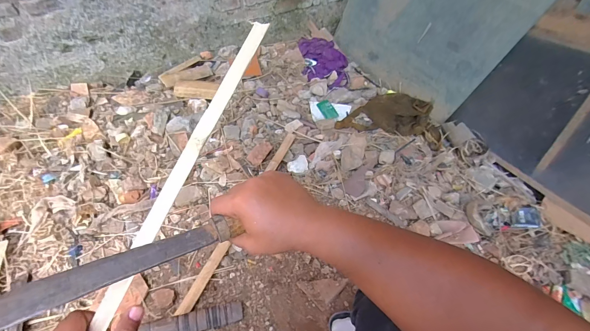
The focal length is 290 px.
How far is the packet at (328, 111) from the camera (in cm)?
114.2
